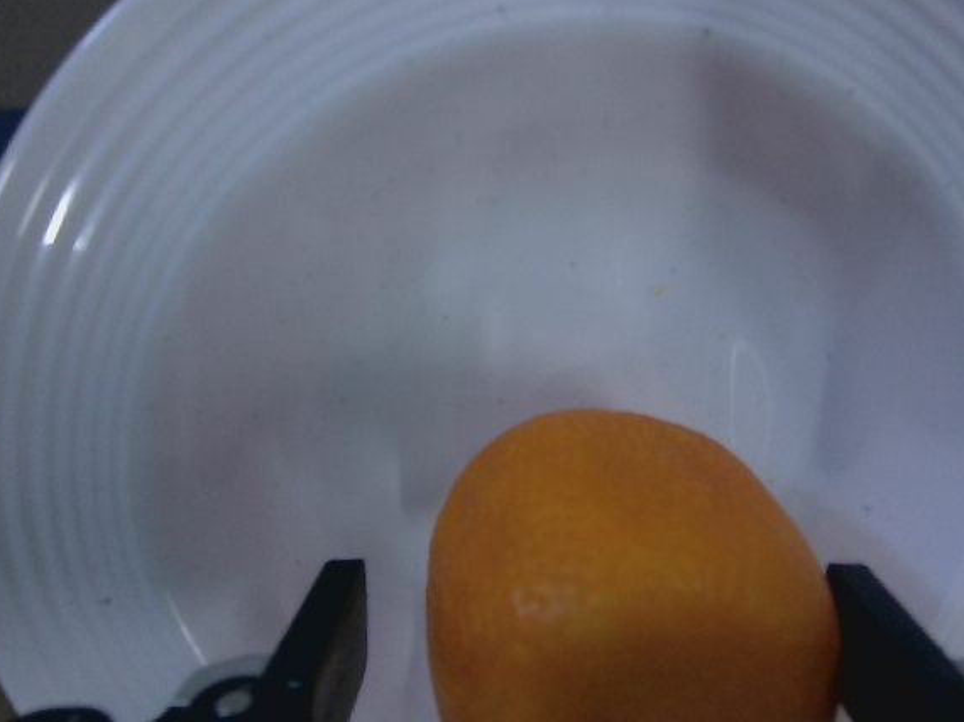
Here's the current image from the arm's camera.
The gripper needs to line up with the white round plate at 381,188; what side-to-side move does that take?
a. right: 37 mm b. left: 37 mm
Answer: b
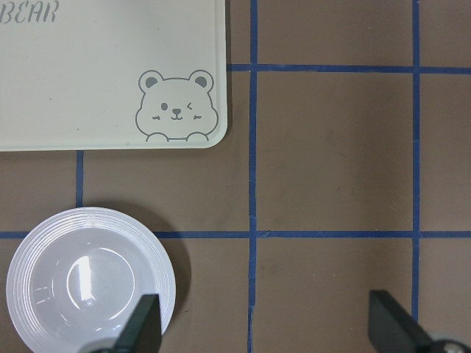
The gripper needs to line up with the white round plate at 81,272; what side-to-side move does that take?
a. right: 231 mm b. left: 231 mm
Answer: b
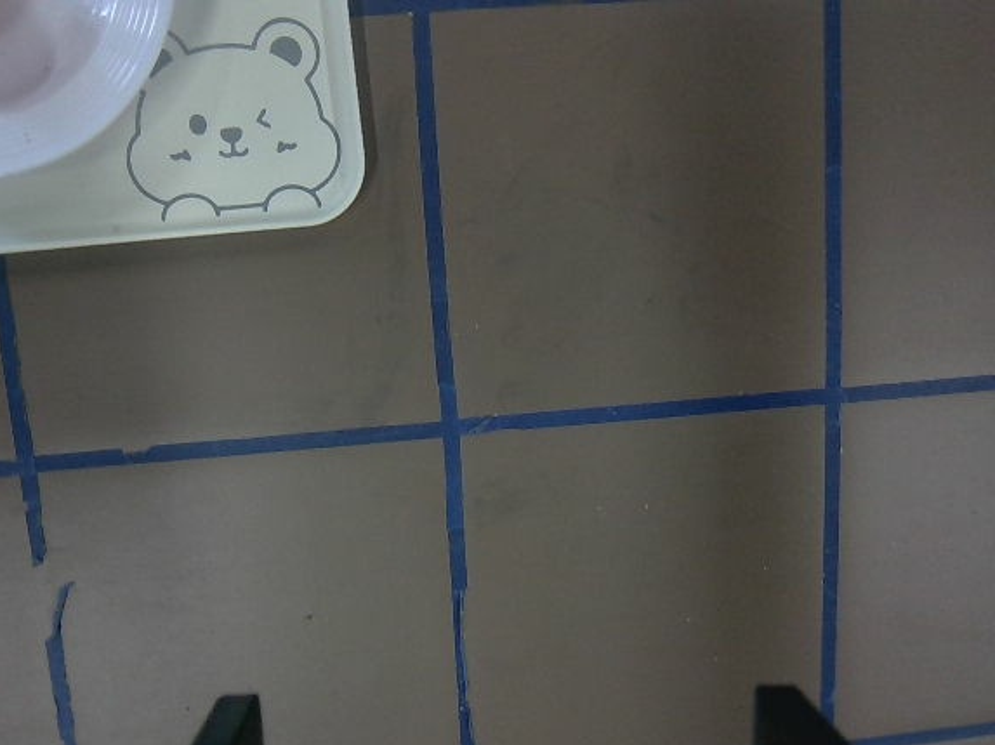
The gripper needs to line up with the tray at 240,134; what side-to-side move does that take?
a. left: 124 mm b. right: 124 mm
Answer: a
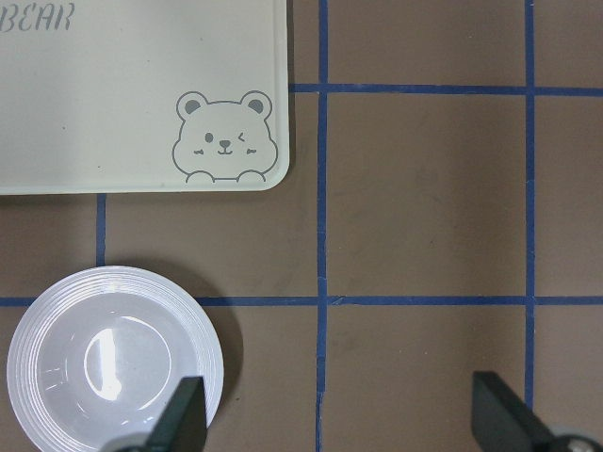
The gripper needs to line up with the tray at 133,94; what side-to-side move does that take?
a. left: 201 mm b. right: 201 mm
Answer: a
